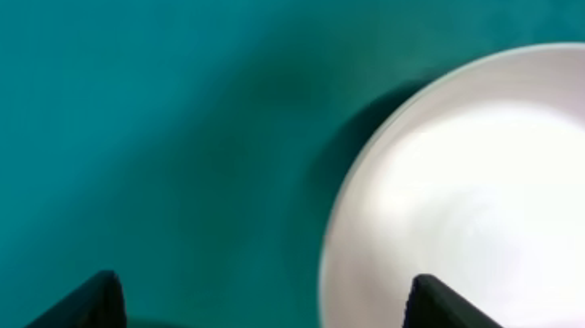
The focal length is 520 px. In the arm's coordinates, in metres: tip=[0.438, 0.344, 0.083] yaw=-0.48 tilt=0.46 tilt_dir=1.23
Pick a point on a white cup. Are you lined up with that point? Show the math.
White cup: pixel (564, 180)
Where the gripper would land: (280, 220)
Offset right in the picture ≈ 0.091 m
Offset up in the picture ≈ 0.015 m
Picture right, in the arm's axes = (cos(yaw), sin(yaw)) = (cos(-0.48), sin(-0.48)) = (0.887, -0.462)
Picture up, in the arm's axes = (-sin(yaw), cos(yaw)) = (0.462, 0.887)
Move = offset right * picture right + offset up * picture up = 0.091 * (0.887, -0.462) + 0.015 * (0.462, 0.887) = (0.088, -0.029) m
Target = tip + move = (0.438, 0.344) + (0.088, -0.029) = (0.526, 0.315) m
Distance to move = sqrt(0.088^2 + (-0.029)^2) = 0.093 m
Lined up (within 0.02 m)? 0.093 >= 0.02, so no
